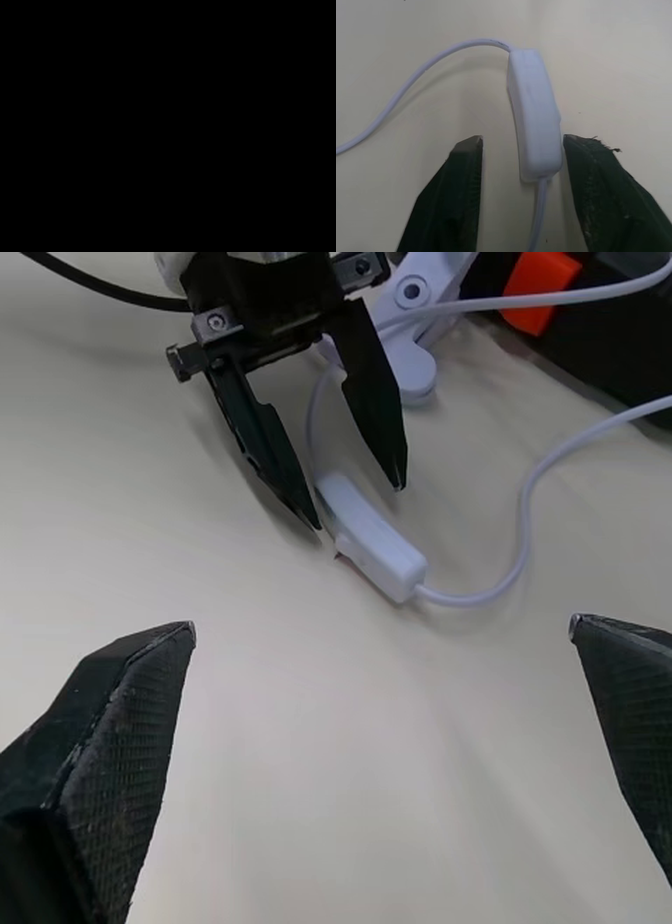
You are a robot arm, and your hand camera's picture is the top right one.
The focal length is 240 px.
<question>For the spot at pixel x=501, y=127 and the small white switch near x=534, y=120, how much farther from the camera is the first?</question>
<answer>3.0 centimeters</answer>
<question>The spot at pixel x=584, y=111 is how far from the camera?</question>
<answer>11.7 centimeters</answer>
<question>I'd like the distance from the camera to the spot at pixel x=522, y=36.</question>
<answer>14.4 centimeters</answer>
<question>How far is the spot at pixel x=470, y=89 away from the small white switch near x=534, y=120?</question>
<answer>5.6 centimeters</answer>
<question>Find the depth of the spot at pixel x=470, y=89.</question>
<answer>13.4 centimeters</answer>
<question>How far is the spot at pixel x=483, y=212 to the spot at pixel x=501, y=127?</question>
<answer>4.1 centimeters</answer>
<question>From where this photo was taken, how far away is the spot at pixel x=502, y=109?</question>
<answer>12.6 centimeters</answer>
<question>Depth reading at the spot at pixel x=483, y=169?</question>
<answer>11.3 centimeters</answer>
